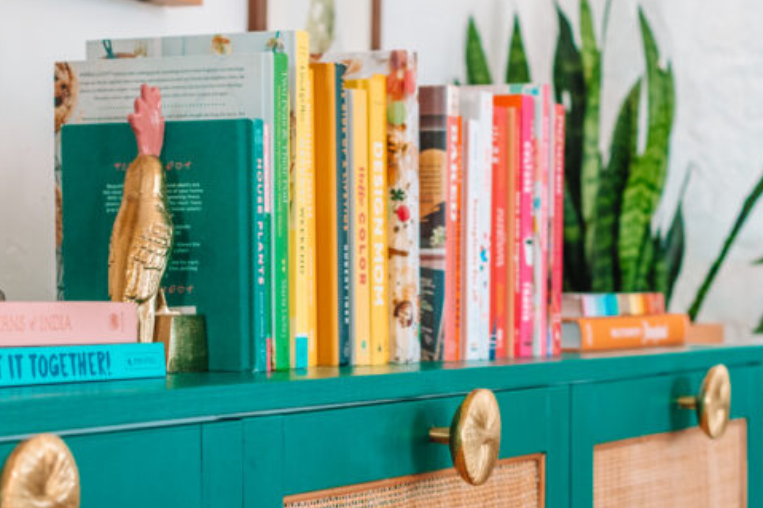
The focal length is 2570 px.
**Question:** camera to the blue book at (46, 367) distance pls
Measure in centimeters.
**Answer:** approx. 185 centimeters

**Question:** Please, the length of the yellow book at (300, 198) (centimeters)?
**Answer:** approx. 29 centimeters

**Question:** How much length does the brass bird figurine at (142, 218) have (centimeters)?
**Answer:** approx. 21 centimeters

